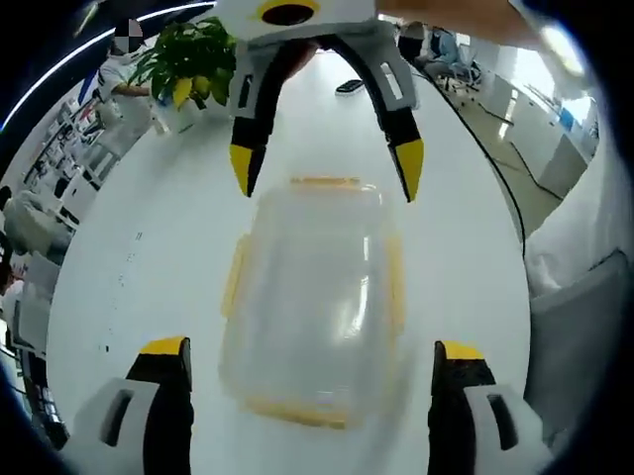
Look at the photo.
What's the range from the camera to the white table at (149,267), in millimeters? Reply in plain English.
The z-distance from the camera to the white table at (149,267) is 243 mm.

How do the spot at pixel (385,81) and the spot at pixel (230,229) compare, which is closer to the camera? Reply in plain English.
Out of the spot at pixel (385,81) and the spot at pixel (230,229), closest to the camera is the spot at pixel (385,81).

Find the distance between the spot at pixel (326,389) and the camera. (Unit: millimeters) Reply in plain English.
Seen from the camera, the spot at pixel (326,389) lies at a depth of 152 mm.

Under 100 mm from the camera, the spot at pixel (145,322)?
no

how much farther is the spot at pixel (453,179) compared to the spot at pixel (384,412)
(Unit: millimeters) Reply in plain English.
The extra depth of the spot at pixel (453,179) over the spot at pixel (384,412) is 118 mm.

